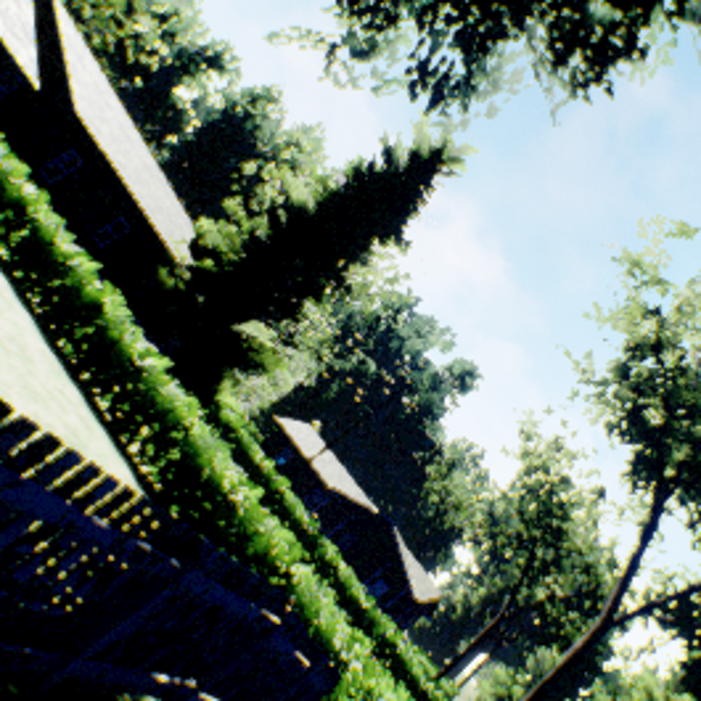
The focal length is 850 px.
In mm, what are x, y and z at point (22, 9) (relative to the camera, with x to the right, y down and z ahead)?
(-9128, -9626, 24255)

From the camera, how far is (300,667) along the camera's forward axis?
9.19 m

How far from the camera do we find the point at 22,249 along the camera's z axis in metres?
24.4

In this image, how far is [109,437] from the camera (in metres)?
20.4

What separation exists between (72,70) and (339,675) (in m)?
29.1

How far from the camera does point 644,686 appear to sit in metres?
39.3

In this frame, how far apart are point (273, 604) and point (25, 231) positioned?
2130cm

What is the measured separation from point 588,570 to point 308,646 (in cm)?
5622

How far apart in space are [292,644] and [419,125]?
38327 millimetres

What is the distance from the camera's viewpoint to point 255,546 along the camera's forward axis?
19.9 m

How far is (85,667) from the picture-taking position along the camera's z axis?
209 inches

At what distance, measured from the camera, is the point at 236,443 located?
48381mm

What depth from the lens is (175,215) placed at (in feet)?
151

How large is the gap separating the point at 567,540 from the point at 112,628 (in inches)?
2282

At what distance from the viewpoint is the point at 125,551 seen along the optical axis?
447 centimetres

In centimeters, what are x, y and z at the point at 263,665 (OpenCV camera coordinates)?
(-80, 300, 828)

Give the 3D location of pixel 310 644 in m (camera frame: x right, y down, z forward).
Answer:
(-0.37, 3.01, 8.89)
